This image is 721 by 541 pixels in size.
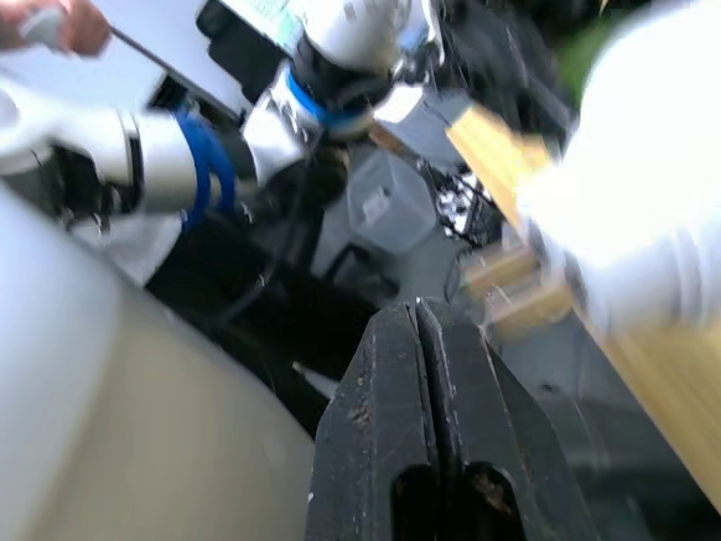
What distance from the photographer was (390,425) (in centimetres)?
6.2

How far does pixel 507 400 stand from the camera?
66 millimetres

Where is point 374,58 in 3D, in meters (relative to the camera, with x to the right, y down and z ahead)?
(0.008, -0.117, 0.264)

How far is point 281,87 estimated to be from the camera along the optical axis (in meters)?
0.306

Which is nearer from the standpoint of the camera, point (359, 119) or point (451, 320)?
point (451, 320)

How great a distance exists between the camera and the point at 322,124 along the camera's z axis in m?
0.303

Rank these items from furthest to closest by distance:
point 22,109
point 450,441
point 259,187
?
1. point 259,187
2. point 22,109
3. point 450,441

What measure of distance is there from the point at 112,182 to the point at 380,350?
0.255m

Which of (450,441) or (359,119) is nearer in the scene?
(450,441)

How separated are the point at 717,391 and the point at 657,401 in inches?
1.18

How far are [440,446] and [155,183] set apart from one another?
27.4 cm

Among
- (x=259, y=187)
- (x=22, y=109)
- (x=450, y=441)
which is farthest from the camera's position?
(x=259, y=187)

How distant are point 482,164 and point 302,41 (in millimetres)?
257

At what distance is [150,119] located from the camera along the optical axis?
0.292 metres

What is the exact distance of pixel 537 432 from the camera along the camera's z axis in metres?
0.062

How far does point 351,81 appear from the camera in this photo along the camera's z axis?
27.5 centimetres

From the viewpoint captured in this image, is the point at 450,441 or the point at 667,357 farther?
the point at 667,357

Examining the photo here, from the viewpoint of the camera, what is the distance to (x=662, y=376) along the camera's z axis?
0.272 m

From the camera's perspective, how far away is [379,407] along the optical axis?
6.4 cm

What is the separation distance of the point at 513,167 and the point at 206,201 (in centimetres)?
28.1

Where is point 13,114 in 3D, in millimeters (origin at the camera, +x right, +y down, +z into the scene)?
(-176, -79, 245)

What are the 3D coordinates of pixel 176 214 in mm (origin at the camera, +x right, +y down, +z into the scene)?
(-120, -37, 319)
